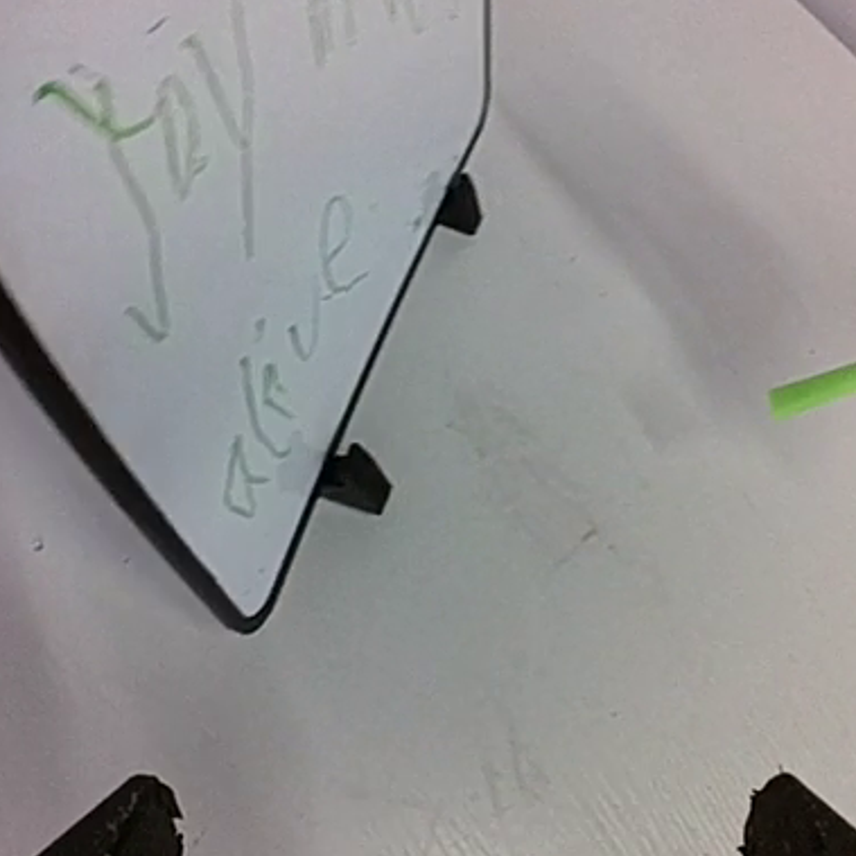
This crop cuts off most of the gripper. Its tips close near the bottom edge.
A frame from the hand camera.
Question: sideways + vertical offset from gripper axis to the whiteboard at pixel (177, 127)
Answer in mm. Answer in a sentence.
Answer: In the gripper's own frame, pointing the fingers straight at the whiteboard at pixel (177, 127) calls for a shift of 58 millimetres left and 82 millimetres up.

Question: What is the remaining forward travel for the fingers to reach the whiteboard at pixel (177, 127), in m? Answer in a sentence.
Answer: The forward offset of the whiteboard at pixel (177, 127) from the gripper's fingertips along the gripper's axis is 0.086 metres.

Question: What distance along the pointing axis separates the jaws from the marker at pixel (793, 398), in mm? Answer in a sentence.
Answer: The remaining forward travel before the fingers are even with the marker at pixel (793, 398) is 199 millimetres.

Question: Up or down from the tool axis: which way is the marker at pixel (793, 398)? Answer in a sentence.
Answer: In the gripper frame, pointing straight at the marker at pixel (793, 398) requires the gripper to move down.

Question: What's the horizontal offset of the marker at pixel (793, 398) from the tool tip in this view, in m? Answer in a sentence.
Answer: The horizontal offset in the image from the tool tip to the marker at pixel (793, 398) is 0.125 metres right.

